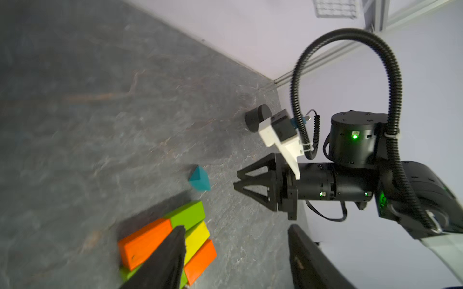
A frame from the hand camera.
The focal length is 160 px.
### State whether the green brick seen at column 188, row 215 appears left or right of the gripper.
left

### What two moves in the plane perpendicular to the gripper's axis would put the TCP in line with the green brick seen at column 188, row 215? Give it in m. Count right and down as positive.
[-0.072, 0.127]

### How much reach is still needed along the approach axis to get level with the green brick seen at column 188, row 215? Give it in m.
0.121

